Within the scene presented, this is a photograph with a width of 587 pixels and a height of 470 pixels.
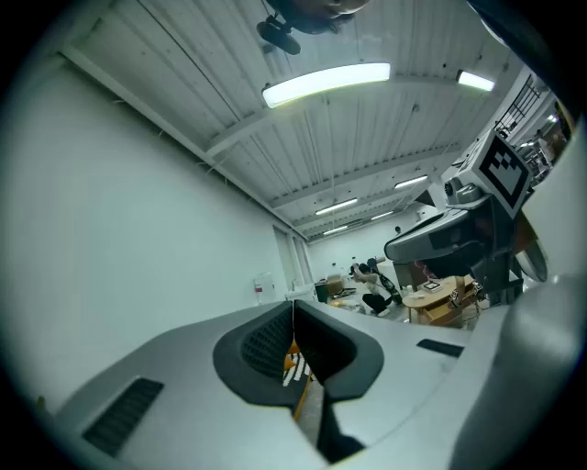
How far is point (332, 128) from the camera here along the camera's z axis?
1903 millimetres

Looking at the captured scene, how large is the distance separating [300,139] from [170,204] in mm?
2082

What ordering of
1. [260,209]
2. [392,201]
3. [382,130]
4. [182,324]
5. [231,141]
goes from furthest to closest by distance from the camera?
[392,201], [260,209], [382,130], [231,141], [182,324]

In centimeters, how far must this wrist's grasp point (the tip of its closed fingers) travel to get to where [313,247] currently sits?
531.0

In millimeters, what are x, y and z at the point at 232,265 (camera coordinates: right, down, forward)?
(-804, 431, 1725)

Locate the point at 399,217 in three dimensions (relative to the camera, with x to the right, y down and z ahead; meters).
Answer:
(4.205, -0.647, 4.634)

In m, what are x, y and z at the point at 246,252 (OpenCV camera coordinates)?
(-0.747, 0.312, 2.131)

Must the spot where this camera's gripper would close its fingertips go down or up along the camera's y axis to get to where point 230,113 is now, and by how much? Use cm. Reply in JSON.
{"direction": "up", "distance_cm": 160.6}

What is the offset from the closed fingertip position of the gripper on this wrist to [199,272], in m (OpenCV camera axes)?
(-0.954, 0.340, 1.105)

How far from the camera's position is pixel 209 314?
110.3cm

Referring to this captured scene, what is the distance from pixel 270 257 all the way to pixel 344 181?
247.3cm

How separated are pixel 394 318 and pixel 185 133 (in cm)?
409.4

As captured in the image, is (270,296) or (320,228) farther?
(320,228)

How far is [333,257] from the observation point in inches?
199.77

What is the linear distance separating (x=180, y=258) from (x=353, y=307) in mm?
2818

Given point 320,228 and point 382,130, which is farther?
point 320,228

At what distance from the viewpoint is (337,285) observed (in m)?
4.493

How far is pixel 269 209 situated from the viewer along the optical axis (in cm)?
348.3

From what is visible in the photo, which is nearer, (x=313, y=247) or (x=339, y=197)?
(x=339, y=197)

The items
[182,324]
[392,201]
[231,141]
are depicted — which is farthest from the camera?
[392,201]

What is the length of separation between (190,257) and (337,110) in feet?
8.826

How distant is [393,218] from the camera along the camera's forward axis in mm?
4701

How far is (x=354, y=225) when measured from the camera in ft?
16.461

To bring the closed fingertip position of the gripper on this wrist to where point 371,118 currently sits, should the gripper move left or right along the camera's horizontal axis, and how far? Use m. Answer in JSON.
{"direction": "right", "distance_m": 1.304}

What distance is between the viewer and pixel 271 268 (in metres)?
2.720

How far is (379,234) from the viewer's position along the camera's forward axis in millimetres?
4756

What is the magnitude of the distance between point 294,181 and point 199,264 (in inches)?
100.93
